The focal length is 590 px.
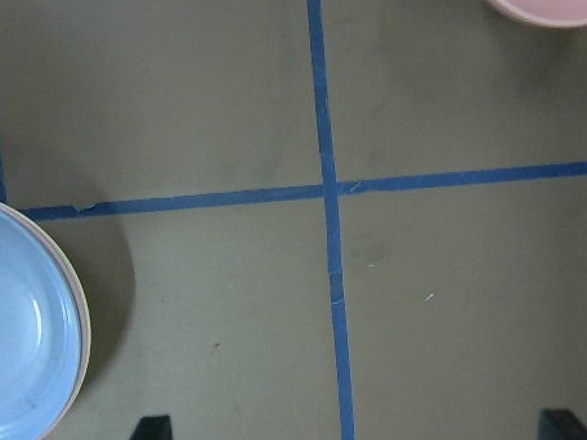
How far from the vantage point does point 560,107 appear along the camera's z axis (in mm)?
429

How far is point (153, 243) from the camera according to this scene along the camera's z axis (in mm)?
451

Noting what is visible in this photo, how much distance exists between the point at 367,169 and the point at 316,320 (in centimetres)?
12.1

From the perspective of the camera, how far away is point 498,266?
0.442 metres

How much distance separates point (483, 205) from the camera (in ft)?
1.437

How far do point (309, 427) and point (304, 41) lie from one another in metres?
0.290

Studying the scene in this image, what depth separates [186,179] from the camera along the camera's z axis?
44.6cm

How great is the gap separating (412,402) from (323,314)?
3.74 inches

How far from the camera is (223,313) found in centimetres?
45.4

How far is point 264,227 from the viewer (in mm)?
446

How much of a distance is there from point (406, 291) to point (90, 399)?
0.836 feet

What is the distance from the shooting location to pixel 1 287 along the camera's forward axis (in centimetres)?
45.2

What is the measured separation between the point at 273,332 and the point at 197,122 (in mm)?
167

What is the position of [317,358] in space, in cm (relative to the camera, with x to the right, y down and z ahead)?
(1.8, 10.5, 45.3)

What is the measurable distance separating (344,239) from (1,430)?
0.294m

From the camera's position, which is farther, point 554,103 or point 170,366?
point 170,366

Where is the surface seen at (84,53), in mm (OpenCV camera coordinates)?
(-154, -123, 440)

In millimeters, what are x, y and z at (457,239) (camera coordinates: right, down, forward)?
(122, 15, 441)

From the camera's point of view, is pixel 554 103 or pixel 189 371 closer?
pixel 554 103

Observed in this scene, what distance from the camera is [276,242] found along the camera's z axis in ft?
1.467
